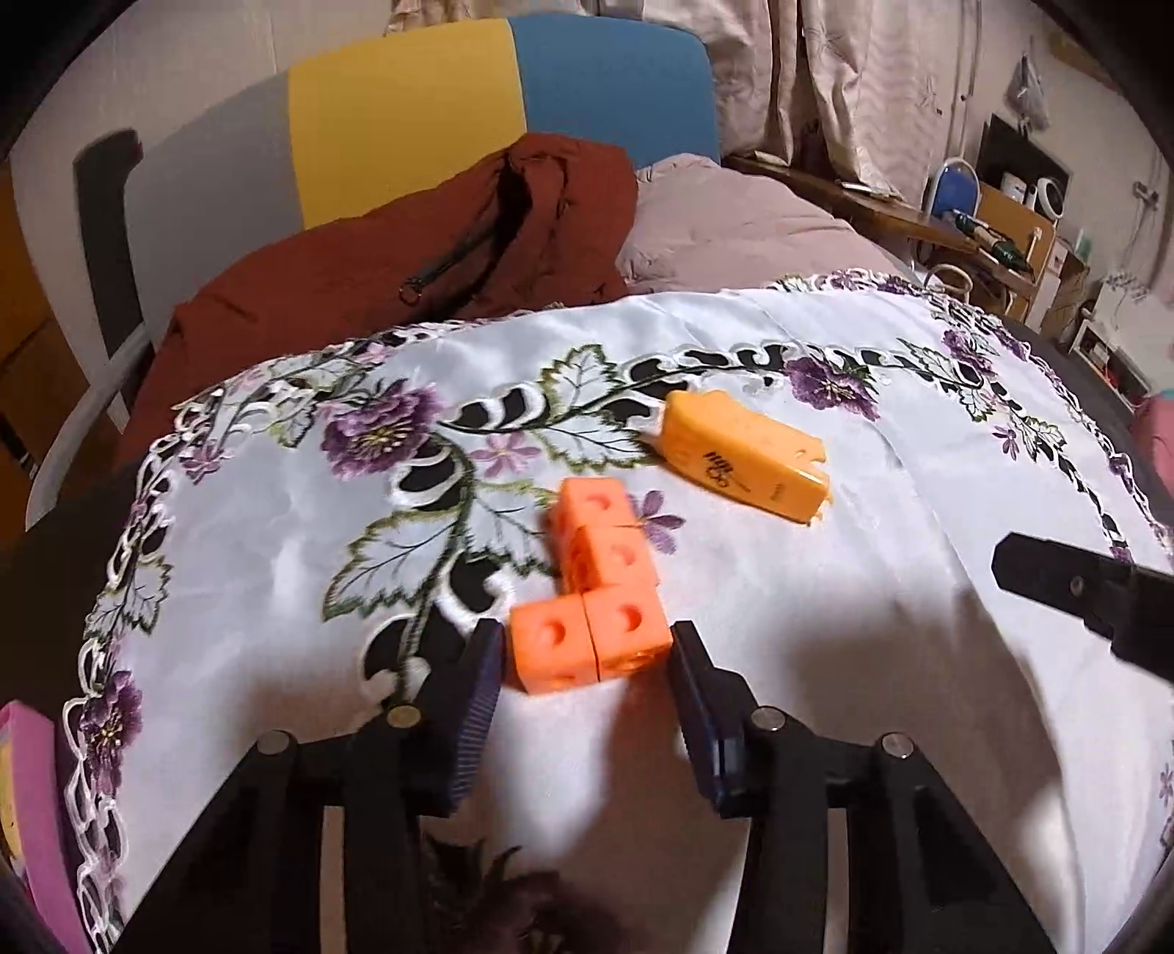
Left/right direction to push the embroidered white cloth at (344, 494) to the orange block at (625, 617): right.
Compared with the orange block at (625, 617), the embroidered white cloth at (344, 494) is, in distance from the camera, farther.
